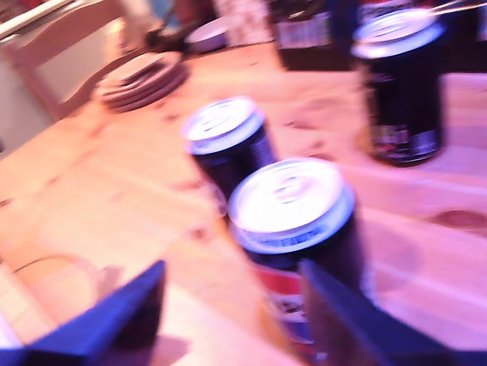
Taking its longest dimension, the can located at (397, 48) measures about 4.8 in.
